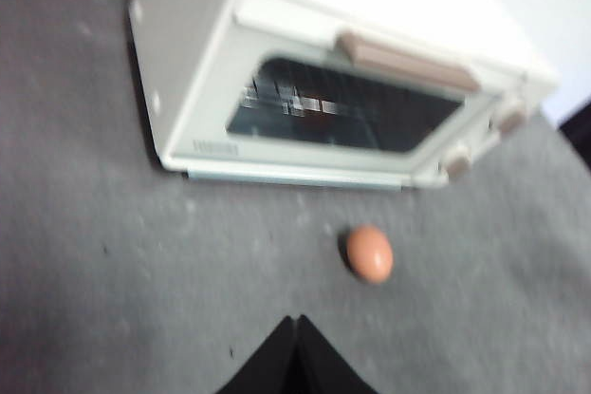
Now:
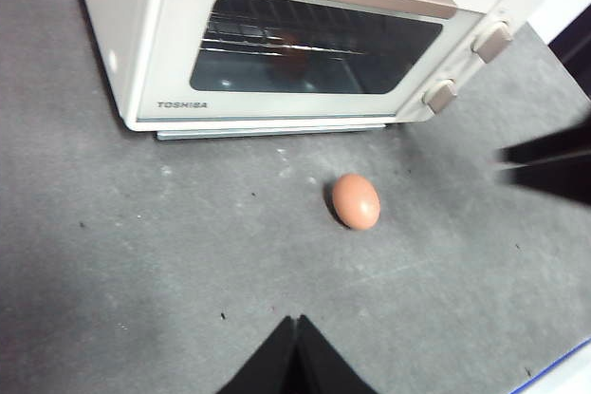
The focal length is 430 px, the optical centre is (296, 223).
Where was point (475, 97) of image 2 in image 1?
[487, 167]
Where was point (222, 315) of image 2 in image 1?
[230, 352]
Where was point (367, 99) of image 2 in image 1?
[385, 158]
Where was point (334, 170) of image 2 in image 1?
[349, 223]
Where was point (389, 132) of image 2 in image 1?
[404, 194]
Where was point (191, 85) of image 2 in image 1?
[226, 131]
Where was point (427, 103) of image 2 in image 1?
[442, 166]
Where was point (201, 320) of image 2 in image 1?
[209, 355]
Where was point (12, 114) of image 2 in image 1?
[54, 140]
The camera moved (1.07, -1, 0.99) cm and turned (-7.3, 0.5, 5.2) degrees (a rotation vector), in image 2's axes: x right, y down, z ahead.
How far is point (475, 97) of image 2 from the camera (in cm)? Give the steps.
Match in image 1: (487, 167)
Lens distortion: small
Without the rotation = (487, 167) rotated by (7.3, -0.5, -5.2) degrees = (479, 93)
Shift in x = 479 - 475 = 4 px, too small to triangulate
Depth by eye ≈ 69.0 cm
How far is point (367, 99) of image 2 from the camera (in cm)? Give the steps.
Match in image 1: (385, 158)
Lens distortion: small
Without the rotation = (385, 158) rotated by (7.3, -0.5, -5.2) degrees = (375, 93)
Shift in x = 375 - 367 = 8 px, too small to triangulate
Depth by eye ≈ 44.9 cm
